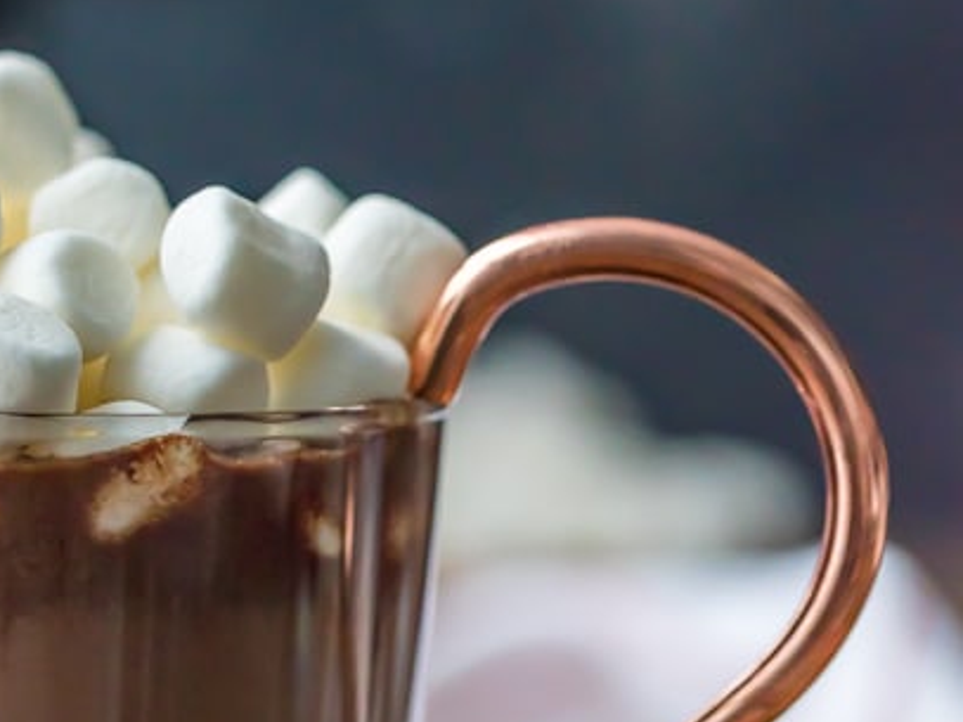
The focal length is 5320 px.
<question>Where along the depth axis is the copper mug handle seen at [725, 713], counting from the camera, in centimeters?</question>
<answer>52.4 cm.</answer>
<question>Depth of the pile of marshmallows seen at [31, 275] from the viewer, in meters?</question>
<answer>0.508 m.</answer>
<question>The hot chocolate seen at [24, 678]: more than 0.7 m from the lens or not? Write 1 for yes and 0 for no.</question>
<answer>0</answer>
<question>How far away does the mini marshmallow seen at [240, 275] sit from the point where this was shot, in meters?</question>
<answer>0.506 m.</answer>
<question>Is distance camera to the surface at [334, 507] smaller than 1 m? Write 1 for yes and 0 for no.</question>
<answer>1</answer>
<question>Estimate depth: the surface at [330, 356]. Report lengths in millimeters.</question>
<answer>517 mm.</answer>
